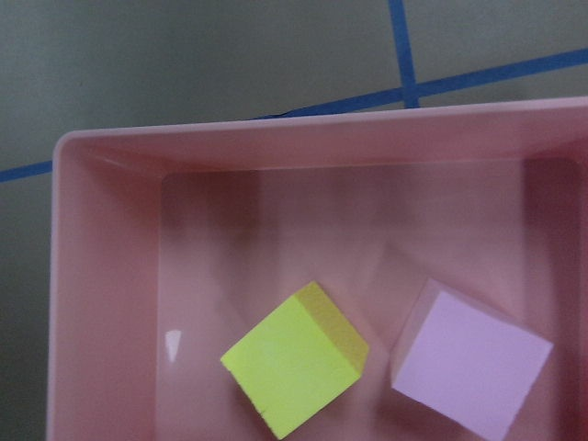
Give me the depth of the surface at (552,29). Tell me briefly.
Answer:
The z-distance from the camera to the surface at (552,29) is 282mm.
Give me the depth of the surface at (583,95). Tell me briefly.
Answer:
The z-distance from the camera to the surface at (583,95) is 277mm.
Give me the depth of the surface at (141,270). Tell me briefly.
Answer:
The z-distance from the camera to the surface at (141,270) is 323mm.
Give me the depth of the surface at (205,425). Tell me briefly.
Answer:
The z-distance from the camera to the surface at (205,425) is 329mm.
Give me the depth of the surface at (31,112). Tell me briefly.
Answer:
The z-distance from the camera to the surface at (31,112) is 377mm.
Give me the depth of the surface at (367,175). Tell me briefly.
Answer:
The z-distance from the camera to the surface at (367,175) is 304mm.
